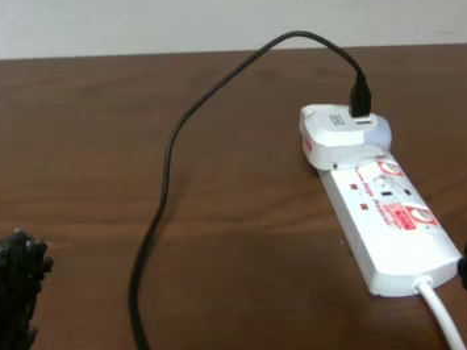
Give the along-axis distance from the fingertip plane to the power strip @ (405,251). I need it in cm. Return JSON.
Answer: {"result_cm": 14.4}
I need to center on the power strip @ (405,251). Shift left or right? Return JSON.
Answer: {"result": "right"}
